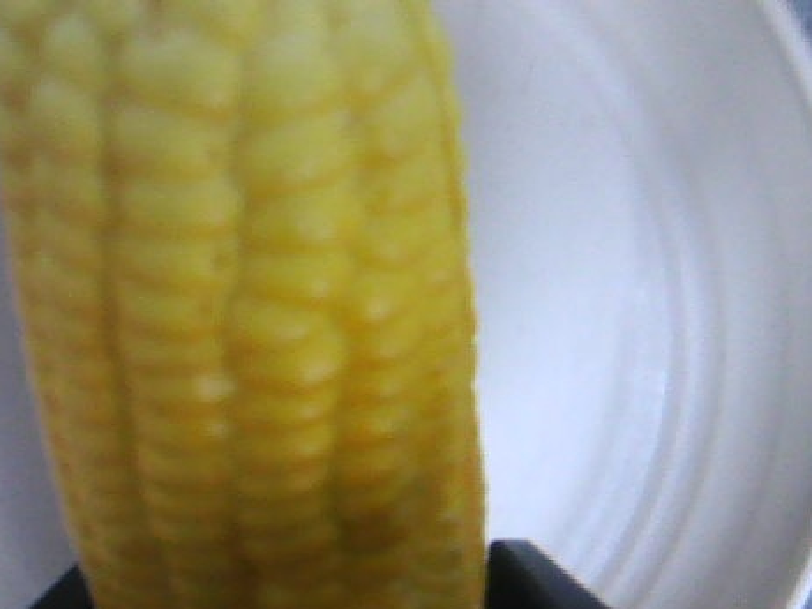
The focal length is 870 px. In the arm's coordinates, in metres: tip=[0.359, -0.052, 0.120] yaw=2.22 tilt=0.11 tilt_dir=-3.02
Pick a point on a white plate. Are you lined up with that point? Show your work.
White plate: at (643, 352)
Spot straight below the gripper: (304, 607)
Gap right in the image ≈ 0.064 m
Gap up in the image ≈ 0.026 m
Image right, in the arm's axes = (cos(yaw), sin(yaw)) = (cos(2.22), sin(2.22)) = (-0.605, 0.797)
Image up, in the arm's axes = (-sin(yaw), cos(yaw)) = (-0.797, -0.605)
Move = gap right * image right + gap up * image up = 0.064 * (-0.605, 0.797) + 0.026 * (-0.797, -0.605) = (-0.059, 0.035) m
Target = tip + move = (0.359, -0.052) + (-0.059, 0.035) = (0.300, -0.017) m
Length of the move = sqrt((-0.059)^2 + 0.035^2) = 0.069 m
Lined up (within 0.02 m)? 0.069 >= 0.02, so no
